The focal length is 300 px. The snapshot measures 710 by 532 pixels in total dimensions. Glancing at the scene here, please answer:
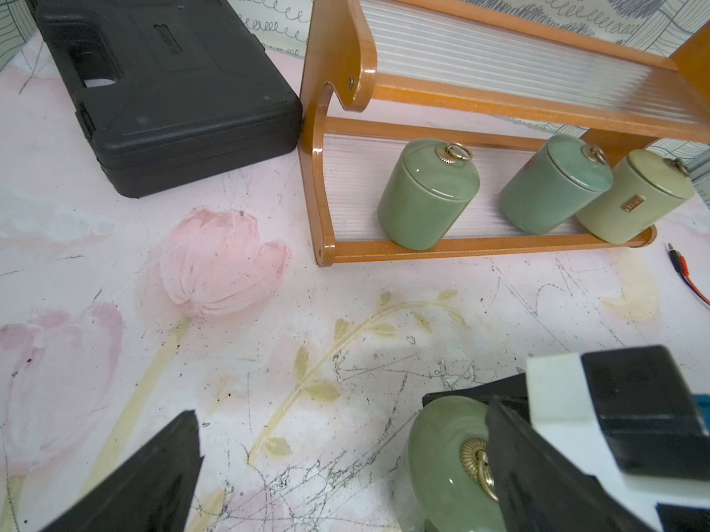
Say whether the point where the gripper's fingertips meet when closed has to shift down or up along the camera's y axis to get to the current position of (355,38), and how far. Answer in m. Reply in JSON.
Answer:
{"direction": "up", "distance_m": 0.175}

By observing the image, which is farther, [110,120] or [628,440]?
[110,120]

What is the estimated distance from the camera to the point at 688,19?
0.439 metres

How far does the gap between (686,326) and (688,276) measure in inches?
4.01

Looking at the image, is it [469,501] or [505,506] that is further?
[469,501]

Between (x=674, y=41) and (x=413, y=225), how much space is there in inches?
21.65

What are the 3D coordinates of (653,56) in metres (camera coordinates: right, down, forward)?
(0.375, -0.247, 0.382)

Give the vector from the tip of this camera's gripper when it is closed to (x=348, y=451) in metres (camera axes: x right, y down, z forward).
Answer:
(-0.003, 0.087, 0.140)

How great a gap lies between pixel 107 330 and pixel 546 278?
46.0 centimetres

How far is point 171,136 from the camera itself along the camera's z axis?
0.241 meters

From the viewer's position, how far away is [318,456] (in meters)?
0.229

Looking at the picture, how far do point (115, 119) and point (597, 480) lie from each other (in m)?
0.348

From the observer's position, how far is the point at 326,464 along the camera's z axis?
0.228 metres

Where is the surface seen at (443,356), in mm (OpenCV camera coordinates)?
(85, 82, 296)

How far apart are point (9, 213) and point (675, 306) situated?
2.523 ft

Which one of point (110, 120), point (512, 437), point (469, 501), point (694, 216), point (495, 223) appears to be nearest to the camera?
point (512, 437)

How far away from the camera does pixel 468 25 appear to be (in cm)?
27.4

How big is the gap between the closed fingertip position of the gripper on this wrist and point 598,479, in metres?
0.092

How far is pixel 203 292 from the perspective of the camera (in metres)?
0.254

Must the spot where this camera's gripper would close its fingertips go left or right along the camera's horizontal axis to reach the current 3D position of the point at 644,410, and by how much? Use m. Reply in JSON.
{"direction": "right", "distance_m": 0.093}

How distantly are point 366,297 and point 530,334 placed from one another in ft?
0.634

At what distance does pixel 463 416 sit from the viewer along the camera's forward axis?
0.181m

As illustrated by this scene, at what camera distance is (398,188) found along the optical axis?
266 mm

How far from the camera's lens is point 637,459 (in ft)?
0.330

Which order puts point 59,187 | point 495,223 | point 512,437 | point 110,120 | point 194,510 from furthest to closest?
point 495,223 > point 59,187 > point 110,120 > point 194,510 > point 512,437

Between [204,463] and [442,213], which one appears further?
[442,213]

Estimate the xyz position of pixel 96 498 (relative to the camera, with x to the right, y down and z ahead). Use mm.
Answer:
(-53, 44, 60)
